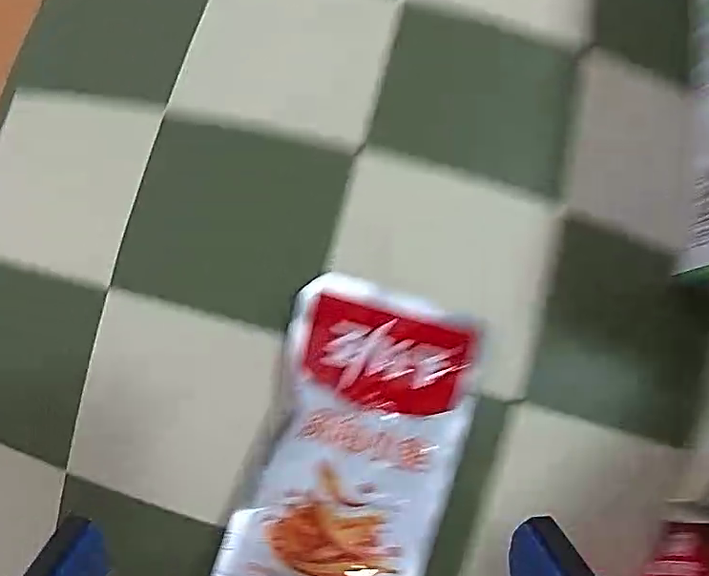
* **glossy silver-and-red snack sachet (x, y):** (350,462)
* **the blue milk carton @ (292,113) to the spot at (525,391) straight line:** no blue milk carton in this image
